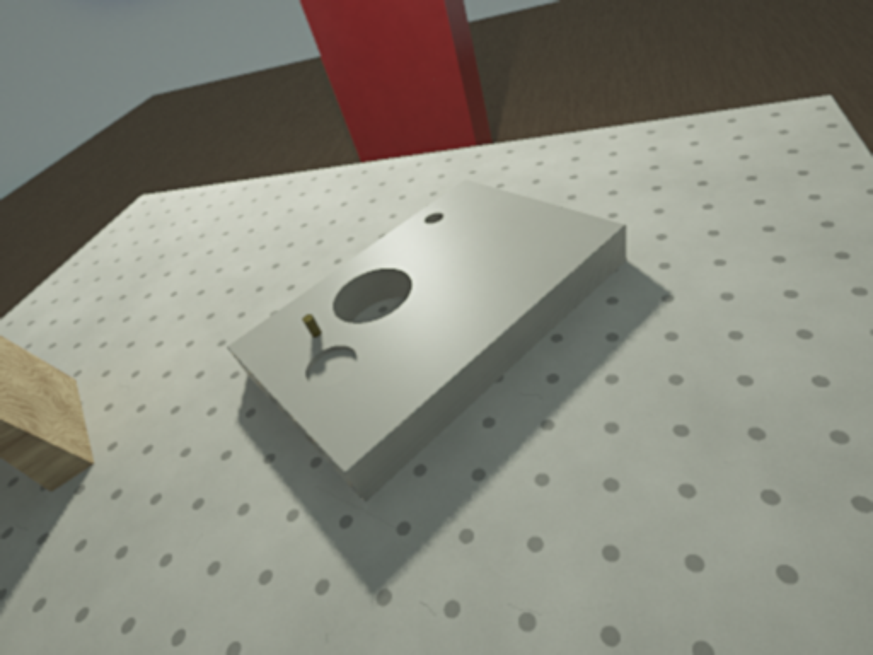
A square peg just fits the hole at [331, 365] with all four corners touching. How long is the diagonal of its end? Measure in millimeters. ~28 mm
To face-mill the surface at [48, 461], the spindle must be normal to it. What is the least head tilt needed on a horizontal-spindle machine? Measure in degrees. ~0°
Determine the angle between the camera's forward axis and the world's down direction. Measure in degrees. ~49°
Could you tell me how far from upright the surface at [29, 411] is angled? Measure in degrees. ~11°
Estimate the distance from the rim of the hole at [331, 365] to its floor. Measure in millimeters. ~4 mm
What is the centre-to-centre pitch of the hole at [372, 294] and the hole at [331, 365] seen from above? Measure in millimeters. ~55 mm
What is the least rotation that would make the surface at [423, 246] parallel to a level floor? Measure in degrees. ~0°
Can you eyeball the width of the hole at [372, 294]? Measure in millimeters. ~50 mm
